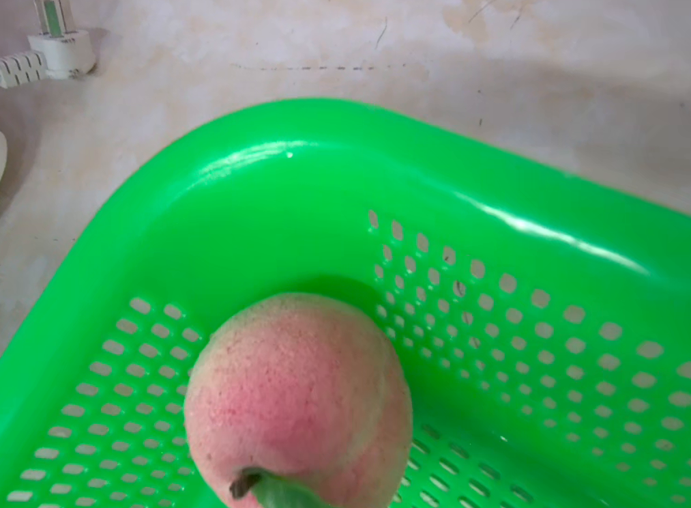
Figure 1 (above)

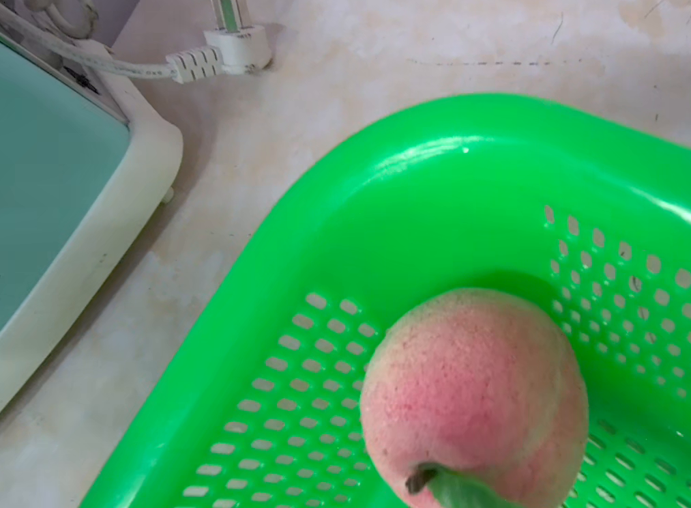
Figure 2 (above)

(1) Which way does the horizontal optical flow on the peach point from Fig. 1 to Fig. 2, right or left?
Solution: Right
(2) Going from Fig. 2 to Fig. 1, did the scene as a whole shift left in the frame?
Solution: Yes
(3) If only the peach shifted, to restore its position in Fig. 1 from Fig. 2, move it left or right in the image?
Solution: Left
